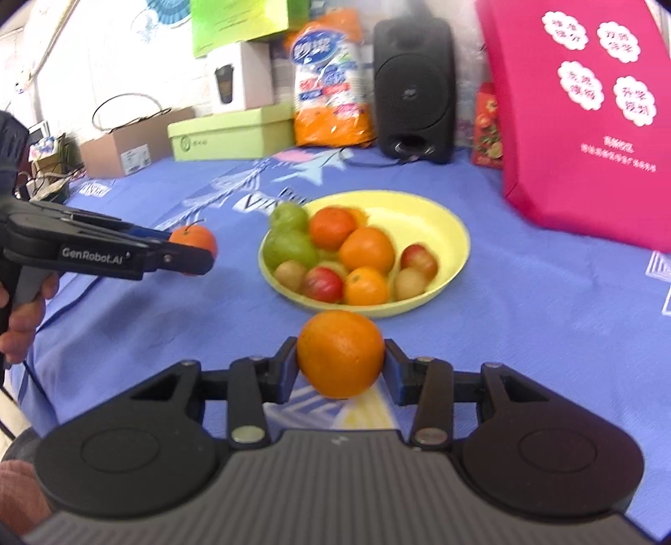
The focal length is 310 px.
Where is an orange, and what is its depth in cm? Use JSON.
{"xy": [341, 354], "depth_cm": 12.0}
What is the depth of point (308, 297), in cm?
21.9
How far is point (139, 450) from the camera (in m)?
0.042
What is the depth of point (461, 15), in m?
0.378
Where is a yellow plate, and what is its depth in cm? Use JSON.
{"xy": [445, 218], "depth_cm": 29.0}
